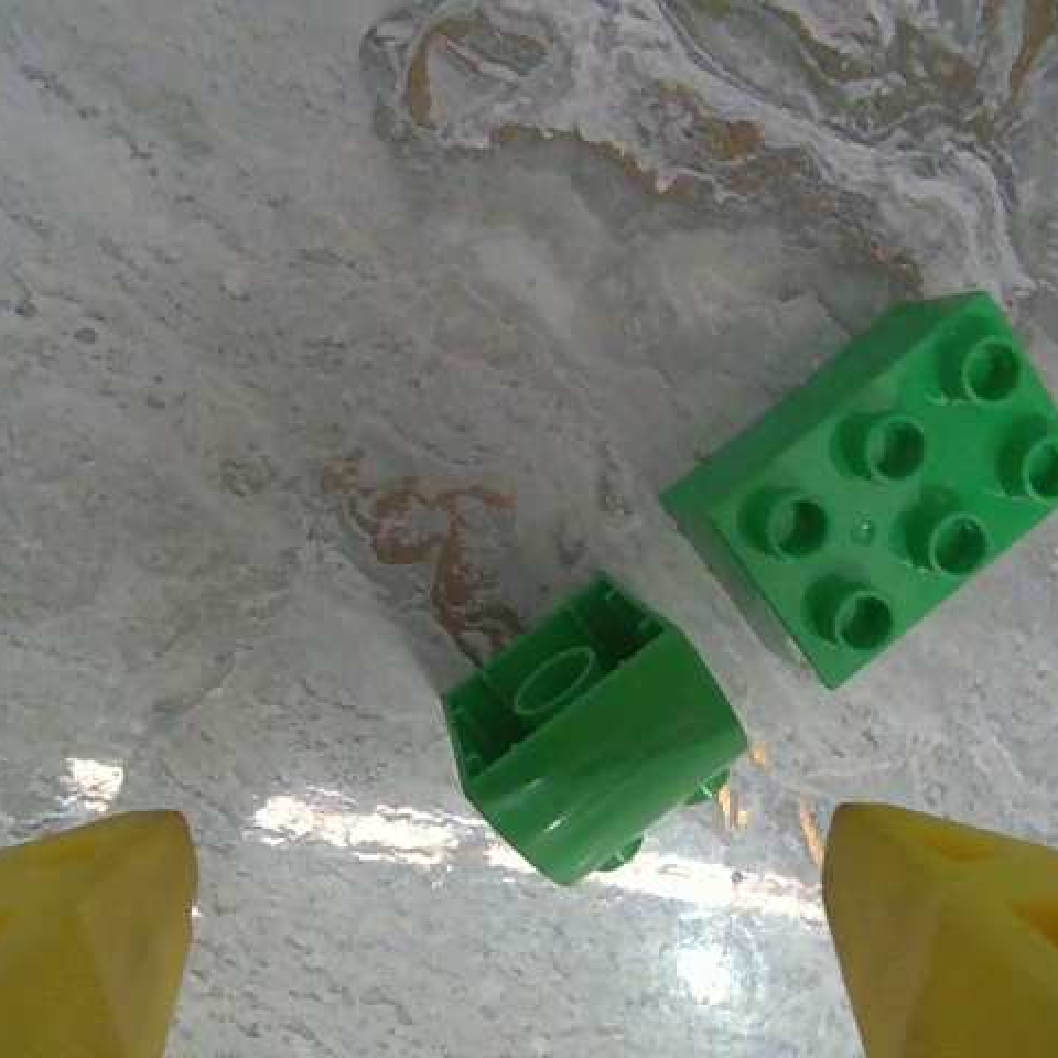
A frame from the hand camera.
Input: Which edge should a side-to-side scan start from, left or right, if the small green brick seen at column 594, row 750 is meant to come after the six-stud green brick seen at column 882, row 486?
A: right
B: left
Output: A
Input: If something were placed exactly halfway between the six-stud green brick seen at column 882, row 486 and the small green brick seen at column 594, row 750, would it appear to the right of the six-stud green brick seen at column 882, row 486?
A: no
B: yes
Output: A
